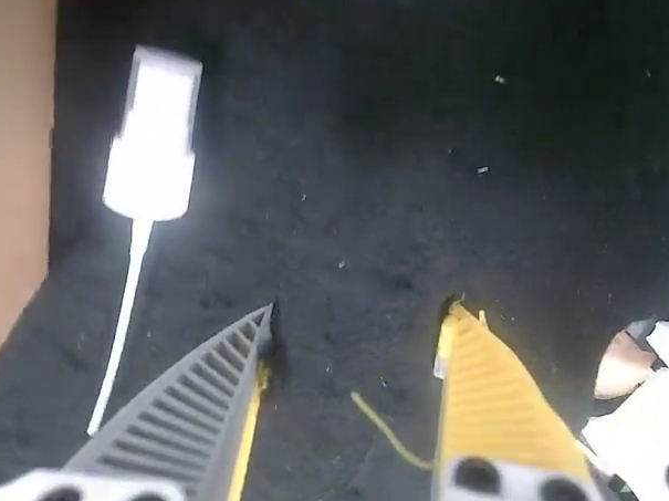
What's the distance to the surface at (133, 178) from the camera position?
Approx. 14.8 cm
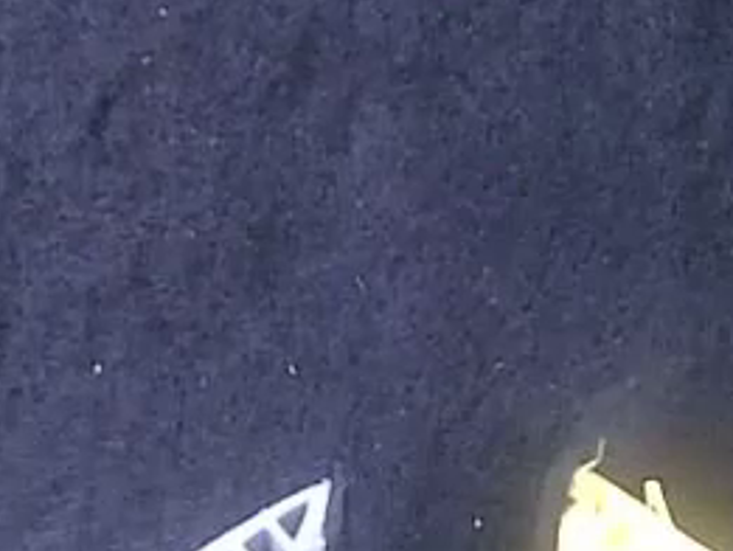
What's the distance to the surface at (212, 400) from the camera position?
Approx. 16.5 cm
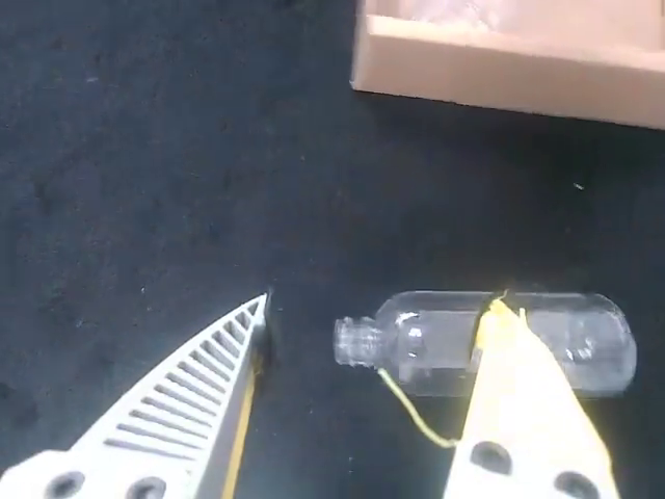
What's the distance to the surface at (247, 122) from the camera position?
Approx. 22.9 cm
